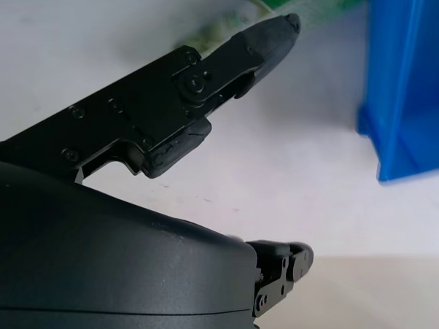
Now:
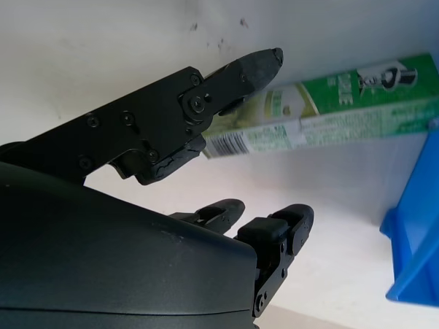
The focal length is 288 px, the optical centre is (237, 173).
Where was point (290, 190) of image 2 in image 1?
[269, 116]
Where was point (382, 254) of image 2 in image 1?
[365, 158]
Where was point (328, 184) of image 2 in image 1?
[300, 98]
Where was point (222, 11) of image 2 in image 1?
out of view
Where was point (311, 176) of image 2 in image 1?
[283, 94]
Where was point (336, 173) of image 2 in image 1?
[304, 83]
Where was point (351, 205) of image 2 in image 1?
[326, 114]
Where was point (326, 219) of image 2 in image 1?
[308, 138]
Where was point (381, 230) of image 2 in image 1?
[357, 131]
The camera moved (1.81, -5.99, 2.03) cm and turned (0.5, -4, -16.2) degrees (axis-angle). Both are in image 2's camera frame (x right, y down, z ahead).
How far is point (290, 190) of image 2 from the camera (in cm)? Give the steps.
In image 1: (269, 116)
Lens distortion: small
With the camera's turn undone = (269, 116) rotated by (-0.5, 4, 16.2) degrees = (304, 132)
Parallax in y = 132 - 190 = -58 px
Pixels from centre = 132 - 173 = -41 px
Depth = (focal length * move down - pixels from centre * move ahead) / parallax = (288 * (-5.99) - (-41) * 2.03) / (-58) = (-1725.12 - (-83.23)) / (-58) = -1641.89 / (-58) = 28.3 cm
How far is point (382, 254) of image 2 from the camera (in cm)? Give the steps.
In image 1: (365, 158)
Lens distortion: small
With the camera's turn undone = (365, 158) rotated by (-0.5, 4, 16.2) degrees = (388, 200)
Parallax in y = 200 - 254 = -54 px
Pixels from centre = 200 - 173 = 27 px
Depth = (focal length * move down - pixels from centre * move ahead) / parallax = (288 * (-5.99) - 27 * 2.03) / (-54) = (-1725.12 - 54.81) / (-54) = -1779.93 / (-54) = 33.0 cm
